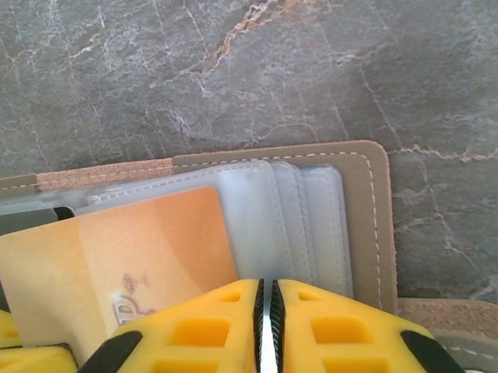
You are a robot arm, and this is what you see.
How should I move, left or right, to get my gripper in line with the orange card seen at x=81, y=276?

Left

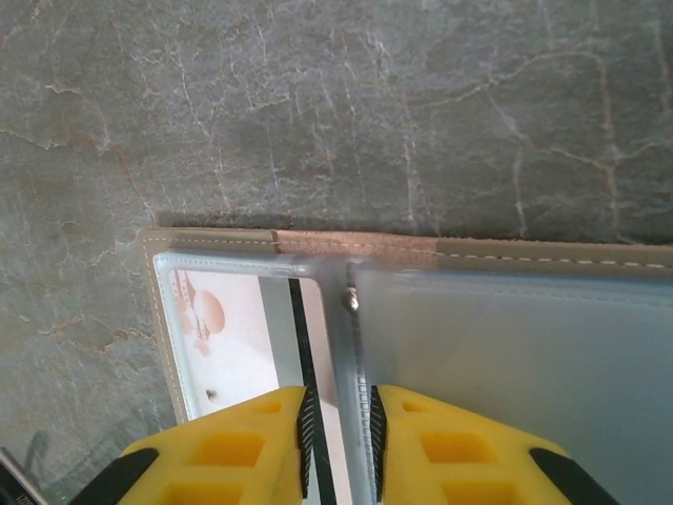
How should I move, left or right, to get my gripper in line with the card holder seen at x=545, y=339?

Right

